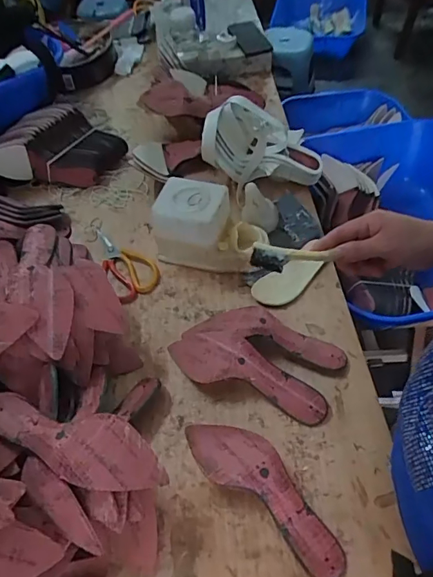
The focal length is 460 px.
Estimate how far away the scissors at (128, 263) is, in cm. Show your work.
Edge pixels: (98, 229), (134, 300)
Physical size across the view: about 14.8 cm
Size in pixels = sqrt((134 - 98)^2 + (300 - 229)^2) = 80 px
Distance = focal length * physical size / size in pixels = 460 * 14.8 / 80 = 85.1 cm
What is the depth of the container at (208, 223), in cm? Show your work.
Edge pixels: (153, 233), (266, 233)
Physical size across the view: about 20.4 cm
Size in pixels = 266 - 153 = 113 px
Distance = focal length * physical size / size in pixels = 460 * 20.4 / 113 = 83.0 cm
